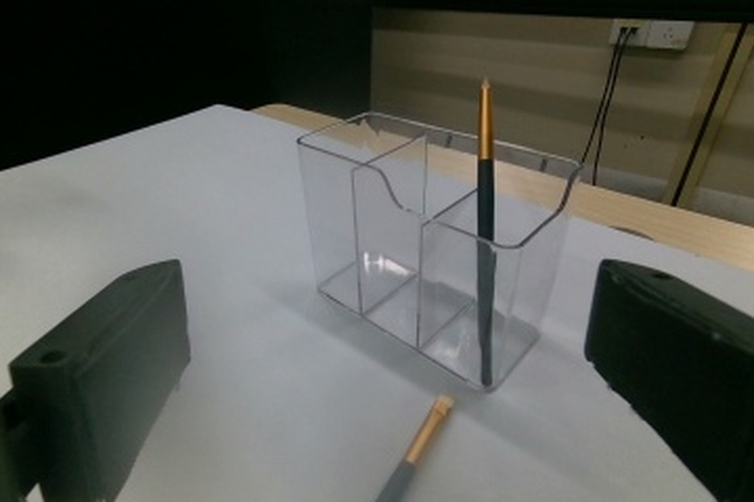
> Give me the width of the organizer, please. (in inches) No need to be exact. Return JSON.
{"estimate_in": 5}
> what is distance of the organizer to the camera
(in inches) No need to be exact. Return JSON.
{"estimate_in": 9}
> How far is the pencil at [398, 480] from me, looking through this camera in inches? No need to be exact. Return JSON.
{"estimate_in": 7}
